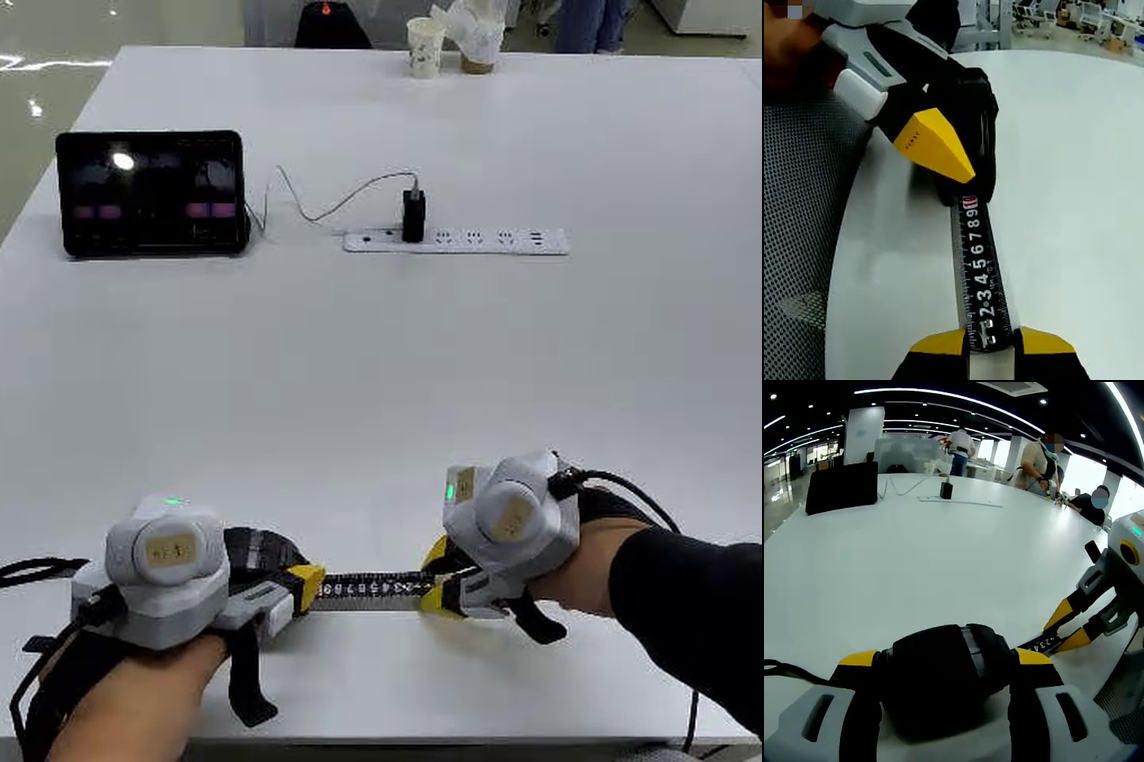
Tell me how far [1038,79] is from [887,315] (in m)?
0.370

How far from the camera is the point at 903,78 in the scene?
5.57 inches

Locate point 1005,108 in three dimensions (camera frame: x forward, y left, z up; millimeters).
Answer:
(274, -60, 101)

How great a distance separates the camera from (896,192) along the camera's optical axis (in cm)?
20.4

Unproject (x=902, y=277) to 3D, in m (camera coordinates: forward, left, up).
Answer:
(0.152, 0.036, -0.058)

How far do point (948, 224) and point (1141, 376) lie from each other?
0.580 ft

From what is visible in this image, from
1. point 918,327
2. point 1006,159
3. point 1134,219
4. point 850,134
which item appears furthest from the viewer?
point 850,134

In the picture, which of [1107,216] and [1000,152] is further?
[1000,152]

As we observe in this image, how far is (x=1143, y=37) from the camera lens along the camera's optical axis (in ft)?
7.974

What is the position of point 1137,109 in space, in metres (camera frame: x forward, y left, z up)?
(0.267, -0.270, 0.132)

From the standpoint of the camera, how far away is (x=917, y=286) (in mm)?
146

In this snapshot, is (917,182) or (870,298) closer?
(870,298)

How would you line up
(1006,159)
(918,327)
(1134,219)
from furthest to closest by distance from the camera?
(1006,159) > (1134,219) > (918,327)

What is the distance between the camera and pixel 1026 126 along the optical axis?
9.68 inches

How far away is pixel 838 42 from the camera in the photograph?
0.383ft

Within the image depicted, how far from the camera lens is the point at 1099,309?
11.6cm

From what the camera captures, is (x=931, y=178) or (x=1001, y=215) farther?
(x=931, y=178)

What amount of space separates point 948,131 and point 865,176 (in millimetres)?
122

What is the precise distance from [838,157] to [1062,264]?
0.790ft

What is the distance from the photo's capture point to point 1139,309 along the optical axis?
0.354 ft

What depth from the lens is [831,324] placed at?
0.133 metres

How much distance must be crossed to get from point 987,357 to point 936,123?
13.9 centimetres

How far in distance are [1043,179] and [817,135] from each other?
0.230 m
